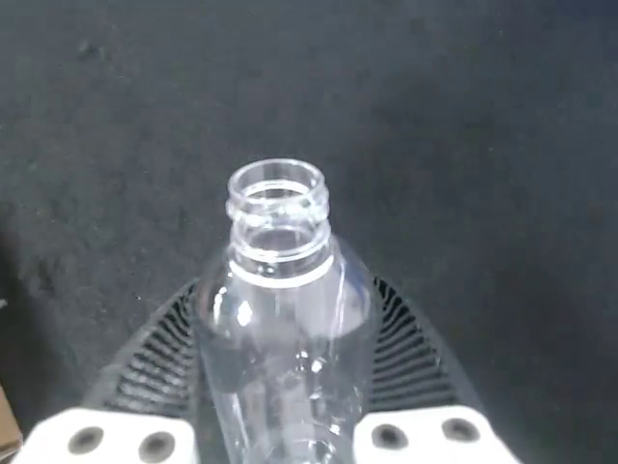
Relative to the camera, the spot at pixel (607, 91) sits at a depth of 19.3 cm.
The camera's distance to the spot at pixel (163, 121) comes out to 21.7 cm.
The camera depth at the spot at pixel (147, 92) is 22.1 cm.
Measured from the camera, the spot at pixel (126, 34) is 22.6 cm away.
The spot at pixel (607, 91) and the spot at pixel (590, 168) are 3.6 cm apart.
